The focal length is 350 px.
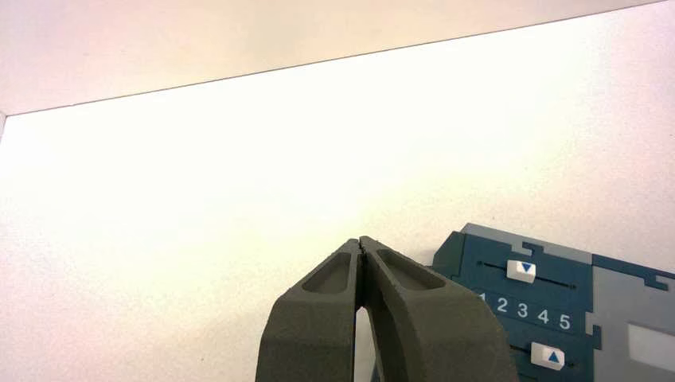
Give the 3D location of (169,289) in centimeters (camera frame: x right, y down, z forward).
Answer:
(-17.9, 10.4, 36.9)

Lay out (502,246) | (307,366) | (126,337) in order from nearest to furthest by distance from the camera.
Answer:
(307,366) < (502,246) < (126,337)

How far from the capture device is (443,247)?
0.311 meters

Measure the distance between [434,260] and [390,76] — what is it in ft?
0.884

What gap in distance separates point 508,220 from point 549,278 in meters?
0.124

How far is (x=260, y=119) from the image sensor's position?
0.461 meters

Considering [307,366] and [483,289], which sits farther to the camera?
[483,289]

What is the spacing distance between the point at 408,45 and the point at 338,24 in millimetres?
116

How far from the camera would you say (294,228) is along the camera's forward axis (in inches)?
15.45

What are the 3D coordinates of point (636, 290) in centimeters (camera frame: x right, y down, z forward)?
(23.0, 7.6, 26.2)

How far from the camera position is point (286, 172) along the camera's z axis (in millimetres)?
425

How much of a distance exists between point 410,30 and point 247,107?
25.2 centimetres

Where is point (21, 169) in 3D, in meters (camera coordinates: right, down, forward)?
(-0.410, -0.030, 0.443)

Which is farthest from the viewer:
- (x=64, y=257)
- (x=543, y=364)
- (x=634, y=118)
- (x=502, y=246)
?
(x=634, y=118)

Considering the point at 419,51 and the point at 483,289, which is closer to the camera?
the point at 483,289

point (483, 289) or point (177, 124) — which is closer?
point (483, 289)

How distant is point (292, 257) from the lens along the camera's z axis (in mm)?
378

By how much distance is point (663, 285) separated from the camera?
26.3 cm

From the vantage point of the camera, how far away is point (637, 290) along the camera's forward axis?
262 millimetres

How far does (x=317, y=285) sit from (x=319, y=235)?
29.7 centimetres

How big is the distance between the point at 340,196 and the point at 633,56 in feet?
1.519

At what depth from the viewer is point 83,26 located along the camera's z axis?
388mm

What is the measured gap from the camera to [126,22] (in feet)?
1.294
